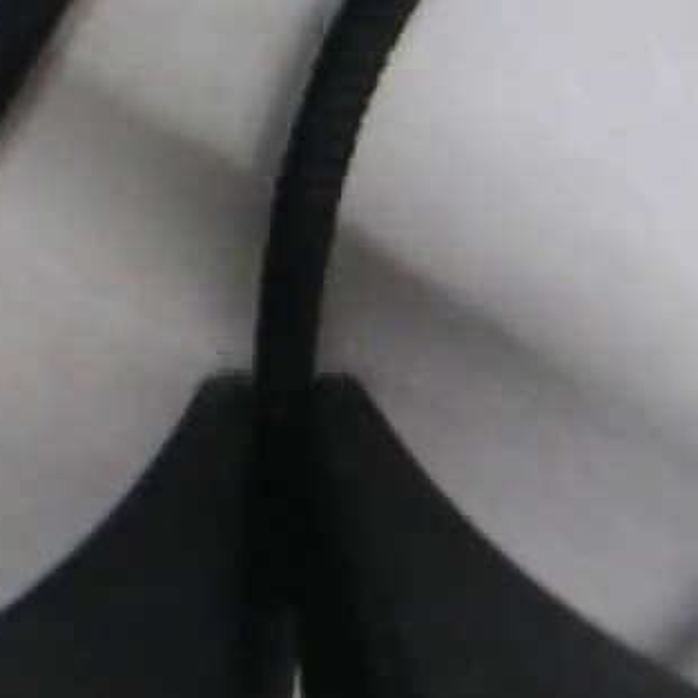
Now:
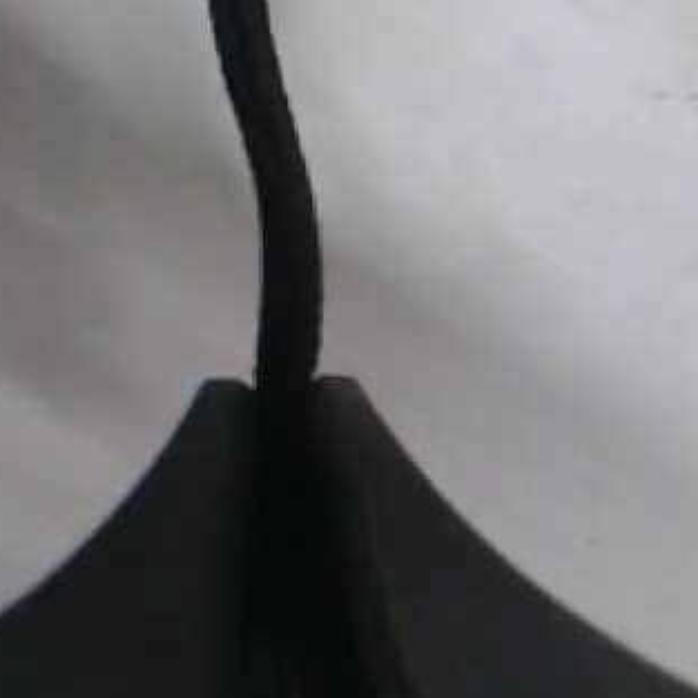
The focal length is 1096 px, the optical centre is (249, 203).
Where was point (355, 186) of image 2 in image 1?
[558, 441]
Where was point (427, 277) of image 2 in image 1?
[652, 551]
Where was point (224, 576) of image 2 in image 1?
on the gripper
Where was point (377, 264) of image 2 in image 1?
[586, 536]
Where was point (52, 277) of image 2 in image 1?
hidden
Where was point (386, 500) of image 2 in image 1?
on the gripper
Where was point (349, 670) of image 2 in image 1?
on the gripper
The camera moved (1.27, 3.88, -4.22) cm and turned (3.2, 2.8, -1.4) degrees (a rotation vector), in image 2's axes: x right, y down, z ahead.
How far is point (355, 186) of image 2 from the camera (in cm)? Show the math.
Match in image 1: (558, 441)
Lens distortion: small
Corrected for the turn = (558, 441) rotated by (-3.2, -2.8, 1.4) degrees = (498, 509)
Shift in y = 509 - 186 = 323 px
Pixels from centre = 509 - 203 = 306 px
Depth = (focal length * move down - pixels from centre * move ahead) / shift = (1096 * 3.88 - 306 * (-4.22)) / 323 = (4252.48 - (-1291.32)) / 323 = 5543.8 / 323 = 17.2 cm
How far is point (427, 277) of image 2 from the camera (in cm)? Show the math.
Match in image 1: (652, 551)
Lens distortion: small
Corrected for the turn = (652, 551) rotated by (-3.2, -2.8, 1.4) degrees = (590, 622)
Shift in y = 622 - 277 = 345 px
Pixels from centre = 622 - 203 = 419 px
Depth = (focal length * move down - pixels from centre * move ahead) / shift = (1096 * 3.88 - 419 * (-4.22)) / 345 = (4252.48 - (-1768.18)) / 345 = 6020.66 / 345 = 17.5 cm
